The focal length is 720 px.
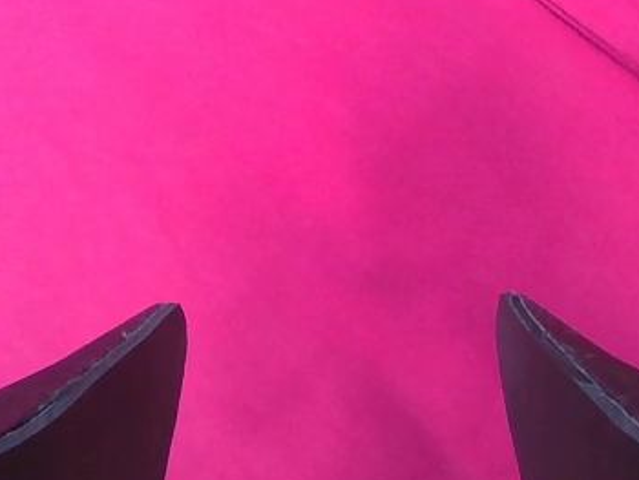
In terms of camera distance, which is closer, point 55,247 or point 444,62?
point 444,62

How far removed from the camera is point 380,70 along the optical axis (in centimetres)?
23.2

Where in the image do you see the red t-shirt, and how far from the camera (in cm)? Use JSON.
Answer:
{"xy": [232, 52], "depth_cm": 25.0}

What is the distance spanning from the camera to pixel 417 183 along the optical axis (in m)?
0.227

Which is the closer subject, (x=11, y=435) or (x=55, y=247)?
(x=11, y=435)

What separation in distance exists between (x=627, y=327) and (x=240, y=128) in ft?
0.458

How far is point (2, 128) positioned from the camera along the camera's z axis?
283mm

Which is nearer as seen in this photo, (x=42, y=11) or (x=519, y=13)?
(x=519, y=13)

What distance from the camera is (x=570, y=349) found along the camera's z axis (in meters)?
0.108

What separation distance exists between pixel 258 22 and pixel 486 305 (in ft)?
0.401

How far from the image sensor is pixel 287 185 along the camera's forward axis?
0.242 meters

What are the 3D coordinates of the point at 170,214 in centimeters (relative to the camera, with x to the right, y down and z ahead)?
(-5.2, -0.9, 25.6)

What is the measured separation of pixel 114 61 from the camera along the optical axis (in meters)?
0.266

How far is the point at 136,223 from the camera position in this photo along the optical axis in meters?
0.261

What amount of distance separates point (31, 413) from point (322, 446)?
155 mm

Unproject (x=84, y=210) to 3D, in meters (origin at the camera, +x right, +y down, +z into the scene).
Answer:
(-0.085, -0.011, 0.269)

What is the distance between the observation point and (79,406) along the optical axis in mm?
97
